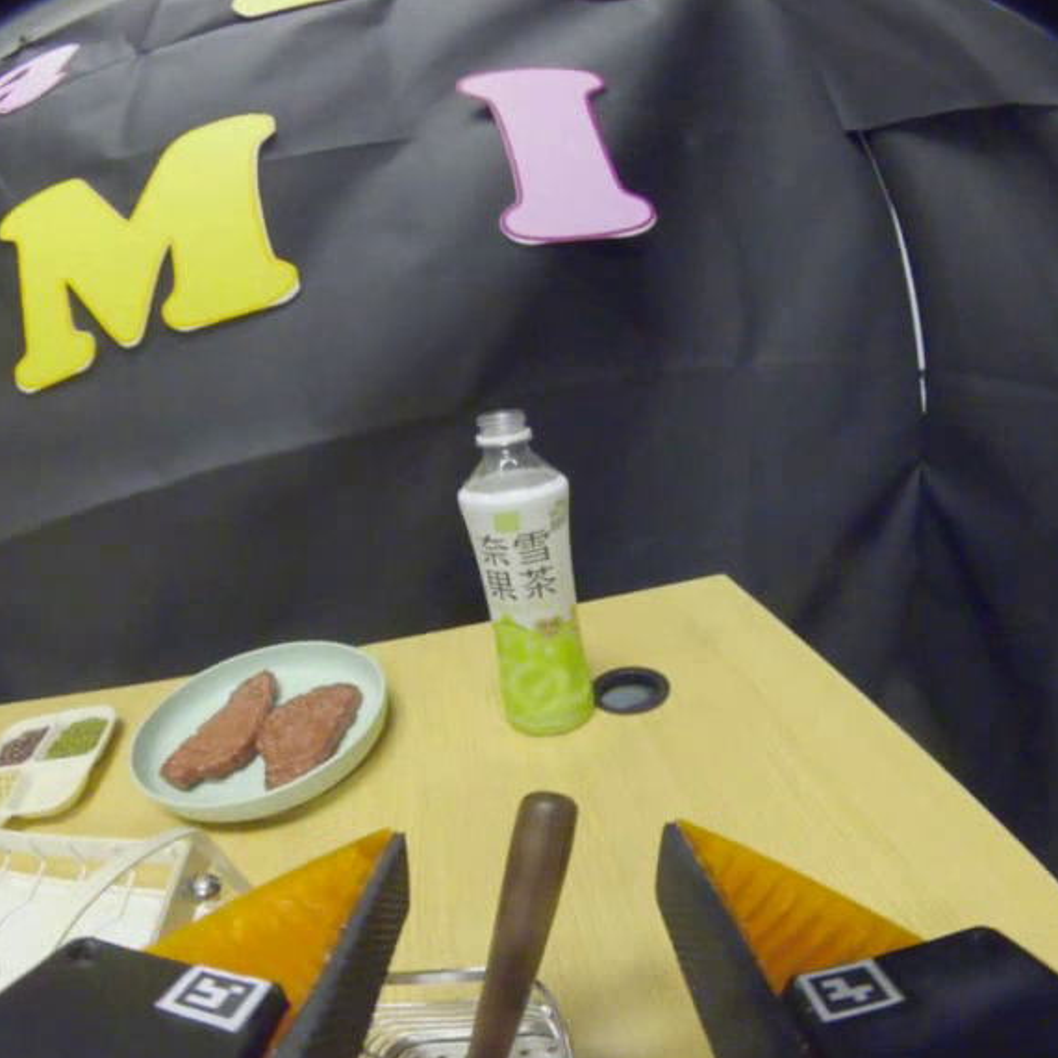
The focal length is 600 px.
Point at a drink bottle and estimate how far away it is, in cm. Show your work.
Location: (530, 571)
Opposite edges: (483, 582), (572, 564)
Size in pixels = sqrt((572 - 483)^2 + (582 - 564)^2) = 91 px
Real size: about 4.9 cm
Distance = focal length * real size / size in pixels = 600 * 4.9 / 91 = 32.3 cm
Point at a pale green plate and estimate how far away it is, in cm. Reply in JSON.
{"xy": [340, 673], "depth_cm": 47.0}
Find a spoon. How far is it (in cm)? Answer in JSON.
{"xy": [506, 979], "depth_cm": 10.8}
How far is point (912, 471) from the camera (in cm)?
67.2
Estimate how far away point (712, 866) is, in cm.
11.8
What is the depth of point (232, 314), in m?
0.47
